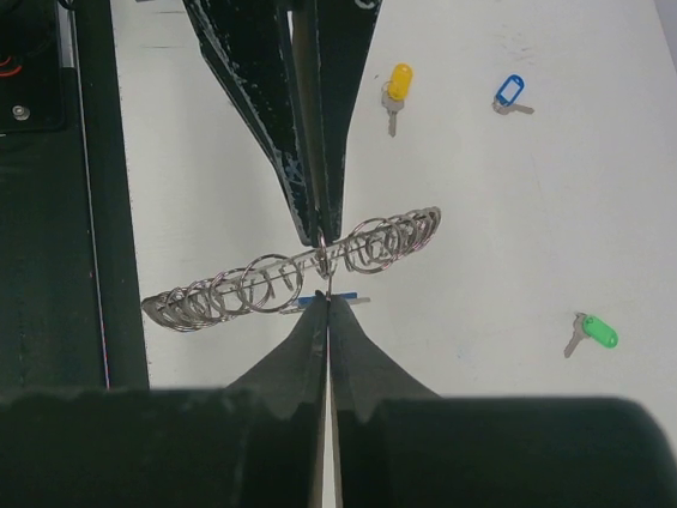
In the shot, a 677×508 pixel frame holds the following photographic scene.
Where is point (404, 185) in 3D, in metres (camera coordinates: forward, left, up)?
(0.506, -0.071, 0.074)

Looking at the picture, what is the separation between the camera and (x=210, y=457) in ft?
0.100

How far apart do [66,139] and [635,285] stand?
24.85 inches

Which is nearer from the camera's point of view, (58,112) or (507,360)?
(58,112)

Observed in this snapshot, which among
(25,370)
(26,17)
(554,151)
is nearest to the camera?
(25,370)

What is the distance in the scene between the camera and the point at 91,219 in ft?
1.399

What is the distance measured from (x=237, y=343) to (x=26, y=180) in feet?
0.792

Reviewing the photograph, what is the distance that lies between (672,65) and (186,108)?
0.635 m

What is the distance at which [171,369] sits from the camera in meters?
0.418

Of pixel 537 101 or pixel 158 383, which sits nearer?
pixel 158 383

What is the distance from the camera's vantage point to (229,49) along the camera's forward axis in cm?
10.7

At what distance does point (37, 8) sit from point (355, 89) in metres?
0.447

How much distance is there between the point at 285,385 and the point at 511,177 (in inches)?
20.20

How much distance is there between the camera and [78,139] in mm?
435

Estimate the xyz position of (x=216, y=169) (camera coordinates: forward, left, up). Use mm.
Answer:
(462, 121, 84)

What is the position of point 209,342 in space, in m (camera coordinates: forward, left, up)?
(0.429, 0.120, -0.081)

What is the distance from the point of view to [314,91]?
120 mm

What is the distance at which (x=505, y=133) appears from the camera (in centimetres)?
54.8

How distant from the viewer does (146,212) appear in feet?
1.442

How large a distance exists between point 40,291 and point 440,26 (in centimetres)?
51.3

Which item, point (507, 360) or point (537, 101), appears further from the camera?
point (537, 101)

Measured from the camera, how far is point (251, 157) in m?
0.473

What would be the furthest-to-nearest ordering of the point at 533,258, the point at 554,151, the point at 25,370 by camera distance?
1. the point at 554,151
2. the point at 533,258
3. the point at 25,370
